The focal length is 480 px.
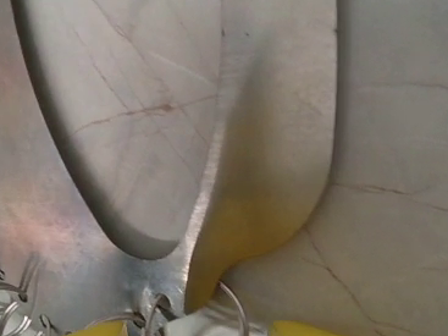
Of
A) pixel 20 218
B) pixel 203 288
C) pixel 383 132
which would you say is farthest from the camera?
pixel 20 218

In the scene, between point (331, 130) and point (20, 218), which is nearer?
point (331, 130)

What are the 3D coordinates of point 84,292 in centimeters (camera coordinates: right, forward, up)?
(-3.5, 11.7, -3.1)

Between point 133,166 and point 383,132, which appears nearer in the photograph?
point 383,132

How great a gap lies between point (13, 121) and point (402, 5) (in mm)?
91

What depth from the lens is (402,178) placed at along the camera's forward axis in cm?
7.6

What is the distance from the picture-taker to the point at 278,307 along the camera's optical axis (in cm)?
9.2

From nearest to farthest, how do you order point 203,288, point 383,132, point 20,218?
1. point 383,132
2. point 203,288
3. point 20,218

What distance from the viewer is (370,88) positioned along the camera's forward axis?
7.5cm

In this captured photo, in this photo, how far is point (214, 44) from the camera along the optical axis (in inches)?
3.35

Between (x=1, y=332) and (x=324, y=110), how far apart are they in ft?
0.396

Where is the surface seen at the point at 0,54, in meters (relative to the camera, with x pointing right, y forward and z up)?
(-0.054, 0.112, 0.028)

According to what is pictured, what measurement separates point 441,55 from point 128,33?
0.056m

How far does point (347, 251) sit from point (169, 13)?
0.053 metres

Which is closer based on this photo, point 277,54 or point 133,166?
point 277,54

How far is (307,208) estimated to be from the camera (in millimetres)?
84

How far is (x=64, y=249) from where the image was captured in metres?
0.117

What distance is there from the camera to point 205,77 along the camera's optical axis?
0.088 m

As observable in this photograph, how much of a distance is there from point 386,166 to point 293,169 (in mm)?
15

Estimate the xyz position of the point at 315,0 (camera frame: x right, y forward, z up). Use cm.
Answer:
(1.4, 7.5, 2.6)

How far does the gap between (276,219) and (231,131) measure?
1.8 cm

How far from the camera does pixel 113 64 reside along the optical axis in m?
0.097

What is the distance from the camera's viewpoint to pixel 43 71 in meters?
0.107
